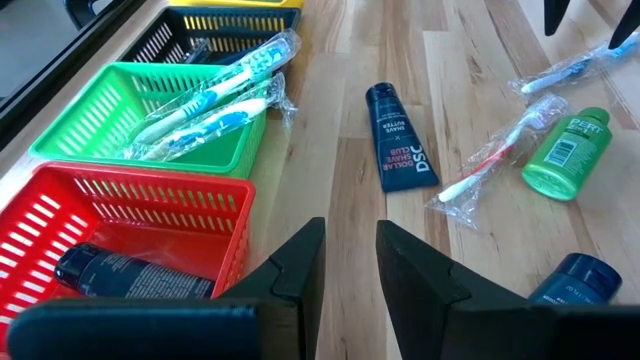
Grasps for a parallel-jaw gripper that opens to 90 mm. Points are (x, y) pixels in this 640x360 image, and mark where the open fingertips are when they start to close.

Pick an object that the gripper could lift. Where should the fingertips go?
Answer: [[360, 142], [425, 135]]

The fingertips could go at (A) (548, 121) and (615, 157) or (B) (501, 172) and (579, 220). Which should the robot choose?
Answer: A

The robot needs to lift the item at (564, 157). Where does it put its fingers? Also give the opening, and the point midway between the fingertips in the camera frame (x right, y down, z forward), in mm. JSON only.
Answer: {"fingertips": [[530, 135], [608, 172]], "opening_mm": 60, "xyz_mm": [201, -24, 263]}

